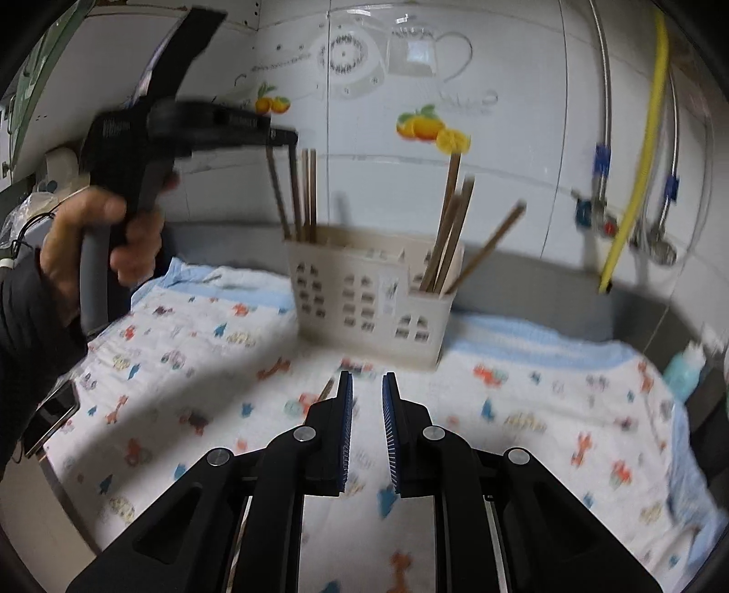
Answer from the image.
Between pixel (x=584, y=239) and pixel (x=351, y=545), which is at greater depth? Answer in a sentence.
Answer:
Pixel (x=584, y=239) is deeper.
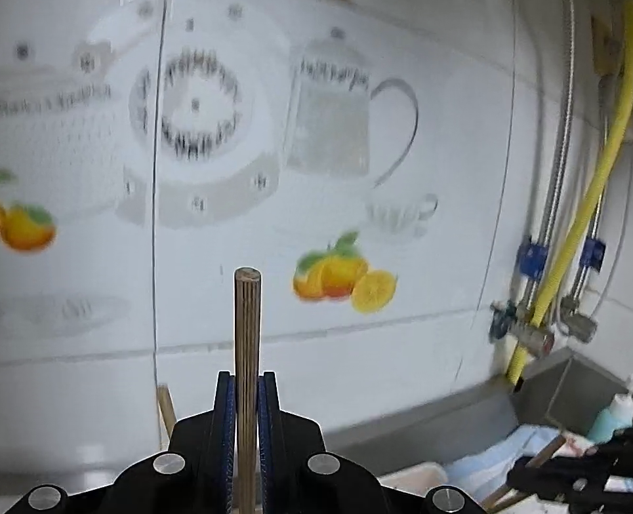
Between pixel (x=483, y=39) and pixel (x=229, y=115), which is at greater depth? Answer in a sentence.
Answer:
Pixel (x=483, y=39) is deeper.
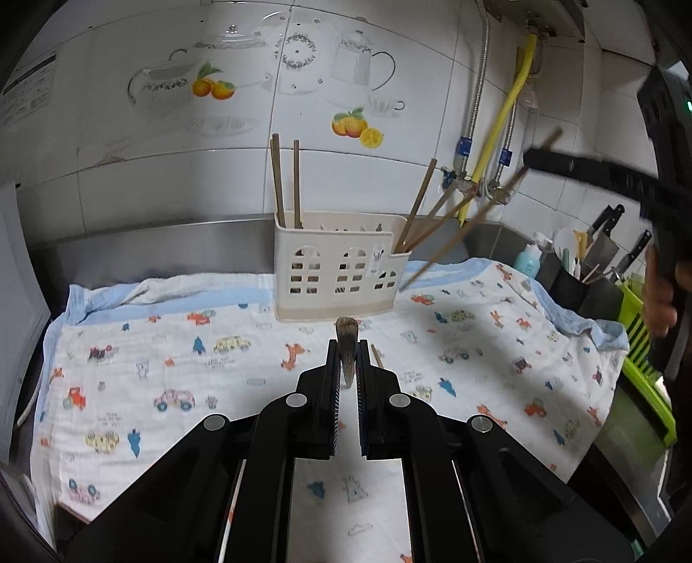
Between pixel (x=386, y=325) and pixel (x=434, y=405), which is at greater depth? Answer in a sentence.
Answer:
Pixel (x=386, y=325) is deeper.
